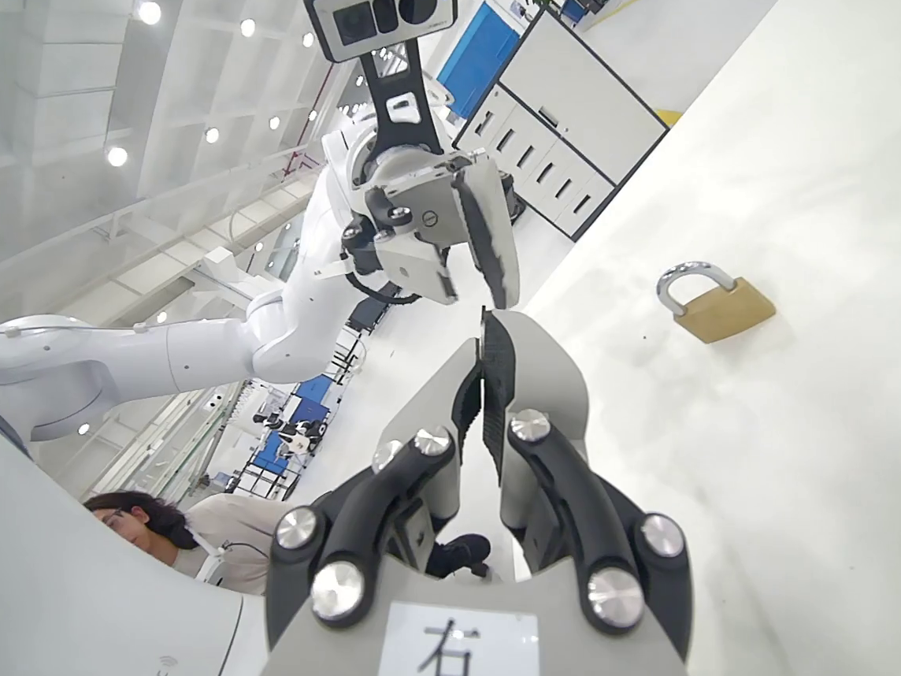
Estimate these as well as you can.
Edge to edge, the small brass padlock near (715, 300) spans 0.042 m.
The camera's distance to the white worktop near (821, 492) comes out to 0.142 m.
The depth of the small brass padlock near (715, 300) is 0.207 m.
